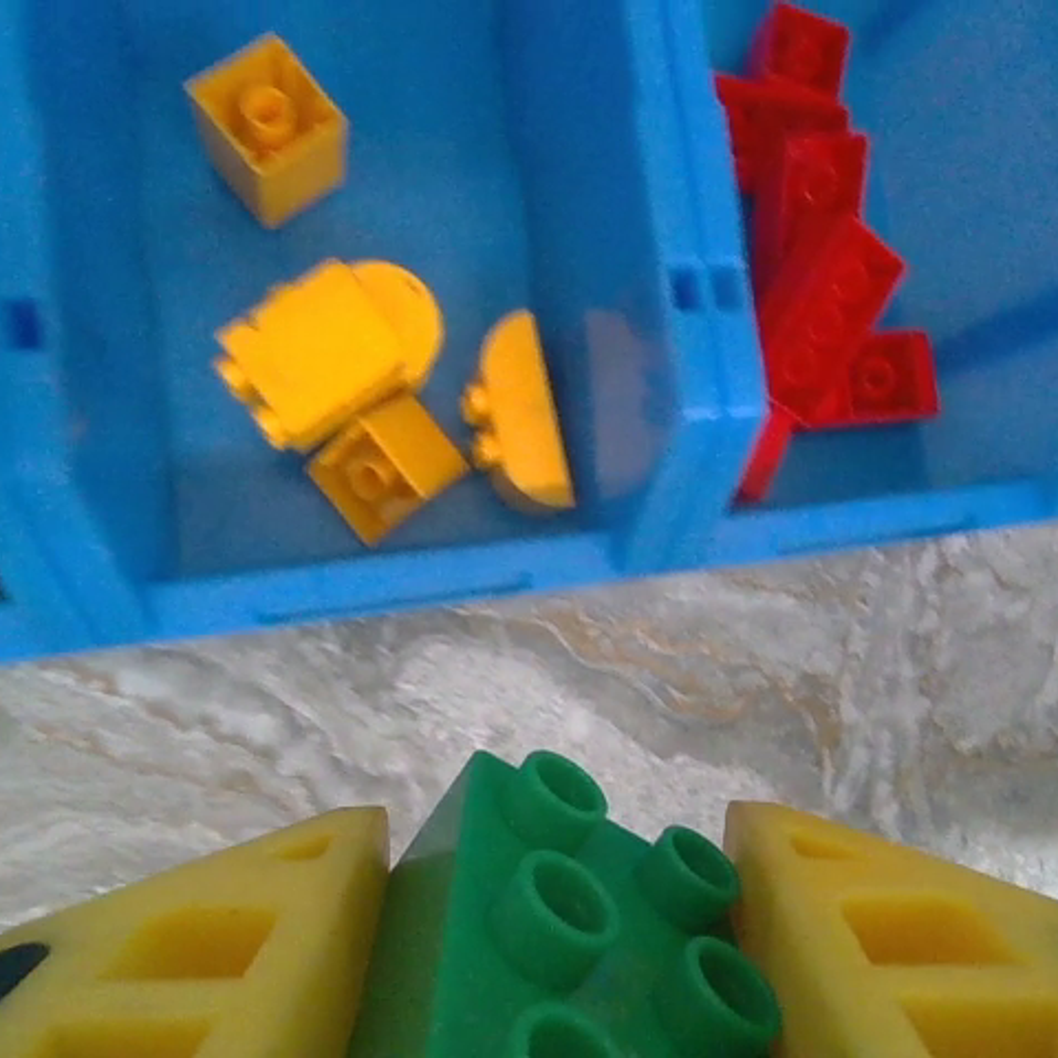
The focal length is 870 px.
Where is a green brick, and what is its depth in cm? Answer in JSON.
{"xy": [587, 937], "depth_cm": 6.6}
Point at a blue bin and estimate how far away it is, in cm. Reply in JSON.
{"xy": [380, 583], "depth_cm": 23.8}
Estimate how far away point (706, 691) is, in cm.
31.5
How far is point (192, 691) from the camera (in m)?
0.275
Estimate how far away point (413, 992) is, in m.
0.065
